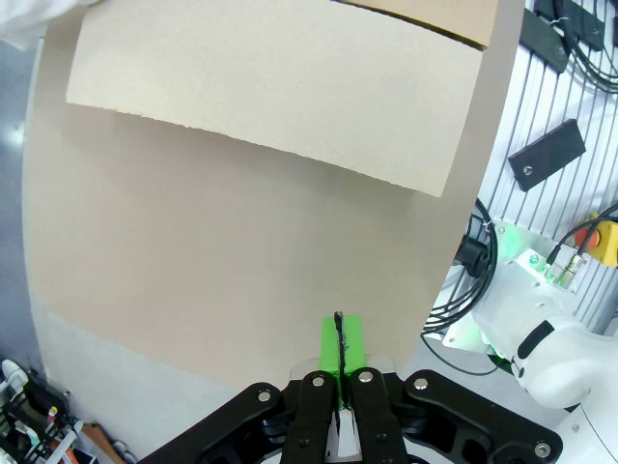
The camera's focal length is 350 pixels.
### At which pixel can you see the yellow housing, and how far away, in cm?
603,237, 43.5 centimetres

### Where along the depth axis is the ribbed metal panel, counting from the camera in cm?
approximately 44.0 centimetres

